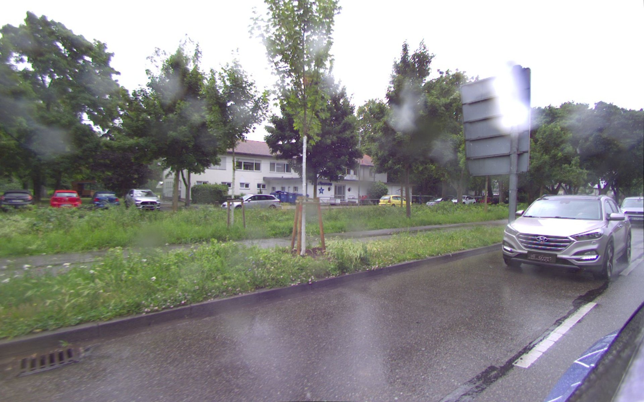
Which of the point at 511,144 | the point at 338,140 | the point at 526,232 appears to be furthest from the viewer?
the point at 338,140

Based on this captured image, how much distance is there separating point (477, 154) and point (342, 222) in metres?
7.60

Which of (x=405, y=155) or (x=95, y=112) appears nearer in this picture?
(x=405, y=155)

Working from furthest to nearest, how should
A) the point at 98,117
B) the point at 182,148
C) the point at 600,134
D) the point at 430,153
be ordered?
the point at 600,134 → the point at 98,117 → the point at 182,148 → the point at 430,153

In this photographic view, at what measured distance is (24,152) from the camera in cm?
2923

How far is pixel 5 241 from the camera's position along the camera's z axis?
7.65m

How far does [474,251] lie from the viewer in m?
9.39

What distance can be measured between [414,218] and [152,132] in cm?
1411

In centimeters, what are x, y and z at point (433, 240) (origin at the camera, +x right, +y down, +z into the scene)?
(333, 120, 957)

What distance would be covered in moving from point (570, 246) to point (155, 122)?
16847mm

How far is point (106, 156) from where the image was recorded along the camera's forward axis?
3003cm

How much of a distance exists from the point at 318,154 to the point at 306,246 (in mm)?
14680

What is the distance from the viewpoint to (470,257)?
9.35 m

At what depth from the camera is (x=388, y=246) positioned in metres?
7.83

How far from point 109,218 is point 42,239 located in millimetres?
2062

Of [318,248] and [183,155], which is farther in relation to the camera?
[183,155]

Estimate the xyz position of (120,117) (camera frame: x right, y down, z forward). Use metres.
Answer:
(-9.82, -3.83, 16.57)

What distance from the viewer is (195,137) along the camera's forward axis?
758 inches

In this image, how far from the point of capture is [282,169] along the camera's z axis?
50630mm

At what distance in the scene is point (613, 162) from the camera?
134ft

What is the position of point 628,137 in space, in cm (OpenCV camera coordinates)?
(3510, -644, 3756)

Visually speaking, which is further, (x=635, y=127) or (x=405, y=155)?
(x=635, y=127)

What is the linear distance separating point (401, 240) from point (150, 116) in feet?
45.1
